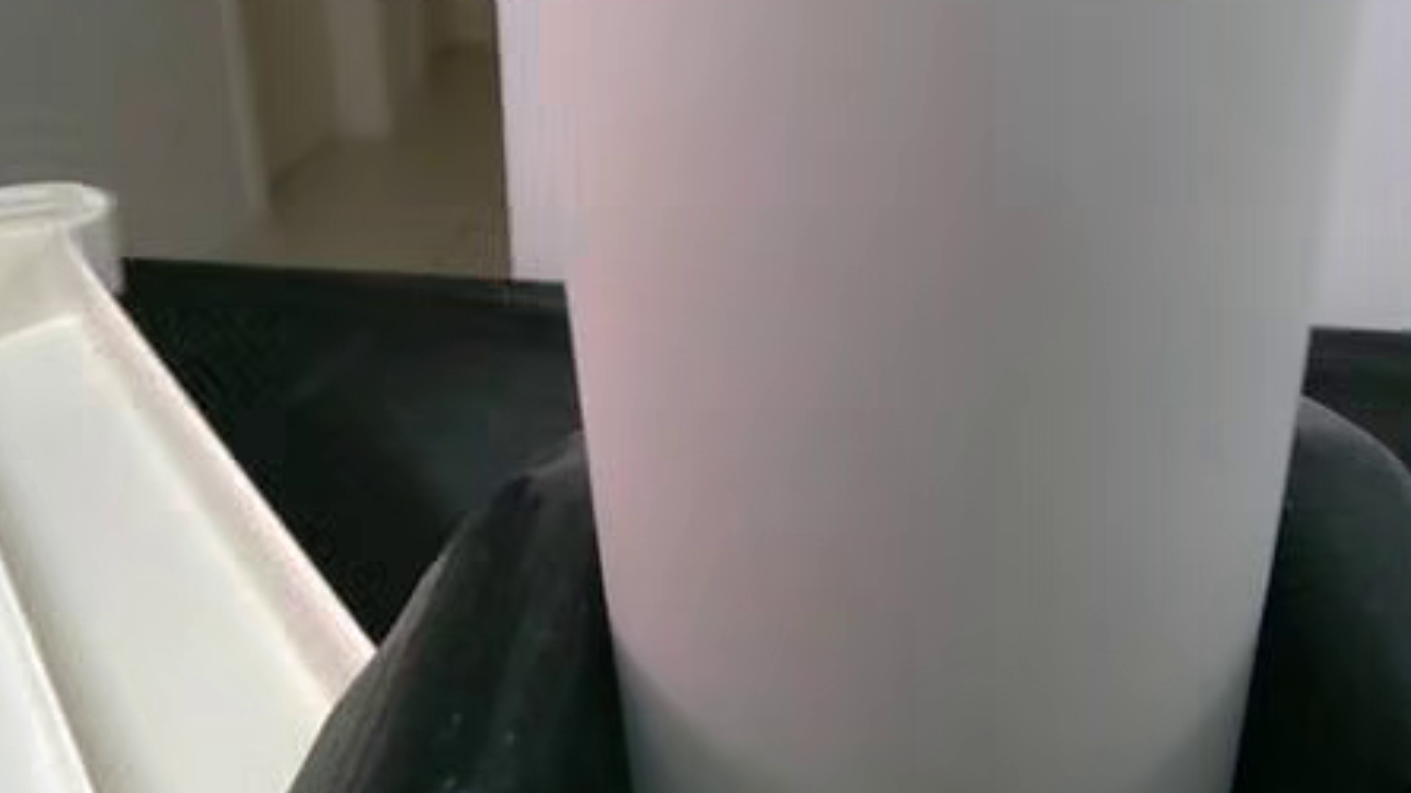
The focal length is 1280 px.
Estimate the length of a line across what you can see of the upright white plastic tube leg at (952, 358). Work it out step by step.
Physical span ≈ 3.4 cm
Opposite edges: (578, 358), (1301, 358)
Apparent span = 1301 − 578 = 723 px
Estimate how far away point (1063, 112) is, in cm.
5.2
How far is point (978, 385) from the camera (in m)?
0.054
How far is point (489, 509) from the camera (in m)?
0.070
